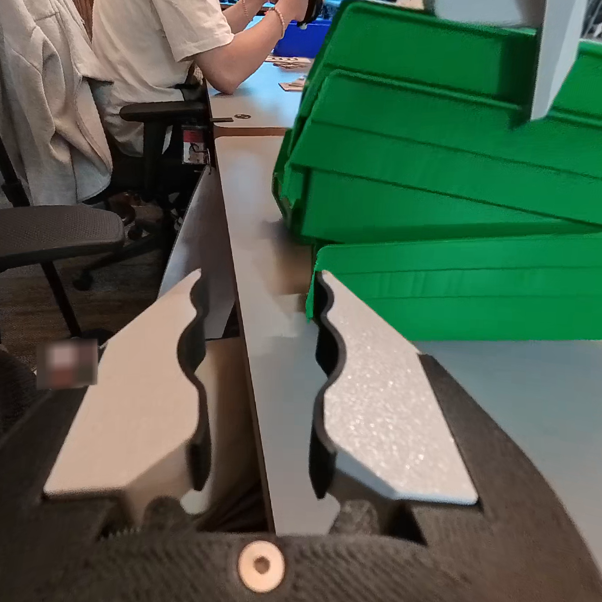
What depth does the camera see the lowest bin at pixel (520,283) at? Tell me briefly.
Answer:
Depth: 259 millimeters.
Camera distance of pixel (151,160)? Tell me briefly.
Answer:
About 975 millimeters.
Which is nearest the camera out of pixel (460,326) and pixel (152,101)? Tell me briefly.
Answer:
Should be pixel (460,326).
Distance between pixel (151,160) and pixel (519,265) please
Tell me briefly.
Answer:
Just about 965 millimeters.
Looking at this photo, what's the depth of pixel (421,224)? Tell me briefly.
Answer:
The depth is 246 millimeters.
